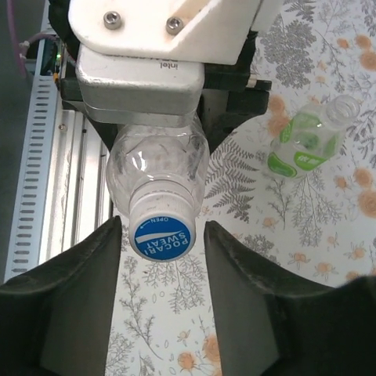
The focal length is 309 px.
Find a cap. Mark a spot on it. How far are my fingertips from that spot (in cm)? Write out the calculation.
Where the fingertips would meet: pixel (162, 226), depth ≈ 14.9 cm
Cap: pixel (163, 229), depth ≈ 12.8 cm
Forward = object depth - fingertip depth = 12.8 - 14.9 = -2.1 cm
Right of the fingertips ≈ 0.1 cm
Down from the fingertips ≈ -0.2 cm
Straight-line distance = √(forward² + right² + down²) = √((-2.1)² + 0.1² + (-0.2)²) = 2.1 cm
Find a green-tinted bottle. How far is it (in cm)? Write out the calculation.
Position in the image: (303, 144)
Edges: (292, 118), (334, 154)
Size in the image = √((334 - 292)² + (154 - 118)²) = 55 px
Physical size ≈ 6.3 cm
Distance from the camera = focal length · physical size / size in the image = 309 · 6.3 / 55 = 35.4 cm
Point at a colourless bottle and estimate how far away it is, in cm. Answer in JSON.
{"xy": [157, 167], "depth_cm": 14.8}
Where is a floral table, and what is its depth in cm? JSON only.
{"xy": [172, 314], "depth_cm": 39.2}
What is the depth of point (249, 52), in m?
0.100
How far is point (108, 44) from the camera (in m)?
0.096
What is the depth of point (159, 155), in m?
0.155
